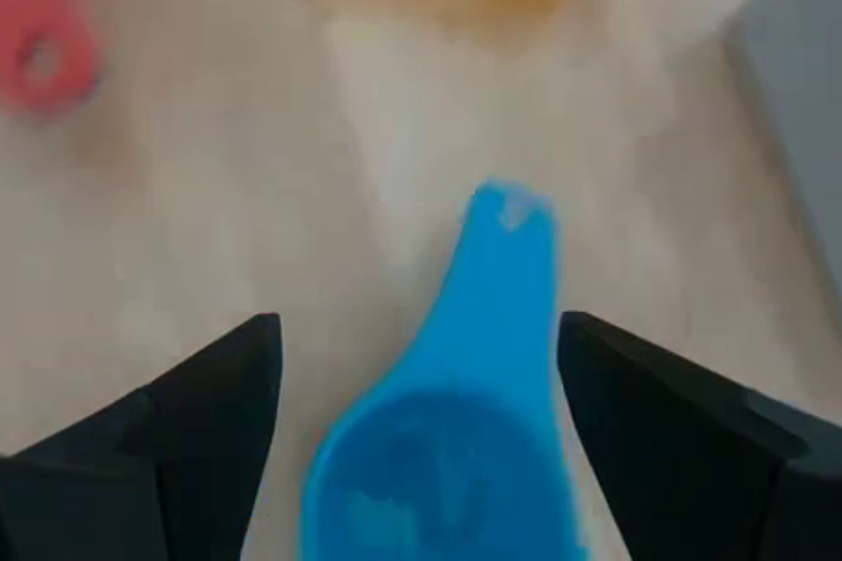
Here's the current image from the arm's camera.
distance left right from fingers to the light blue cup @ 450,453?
right by 1.5 cm

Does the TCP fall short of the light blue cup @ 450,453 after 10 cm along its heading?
no

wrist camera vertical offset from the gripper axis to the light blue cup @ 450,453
down by 6.0 cm

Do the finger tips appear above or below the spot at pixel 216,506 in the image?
above

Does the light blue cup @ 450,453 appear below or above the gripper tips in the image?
below

